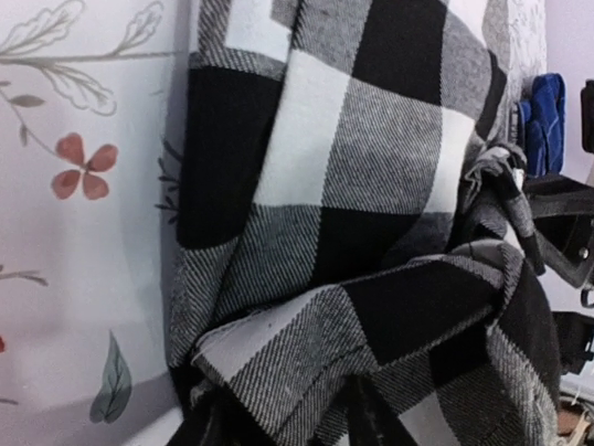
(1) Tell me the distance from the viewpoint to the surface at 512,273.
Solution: 10.4 centimeters
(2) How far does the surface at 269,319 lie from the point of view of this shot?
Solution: 8.3 centimeters
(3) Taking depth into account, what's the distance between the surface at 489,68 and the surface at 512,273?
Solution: 8.3 centimeters
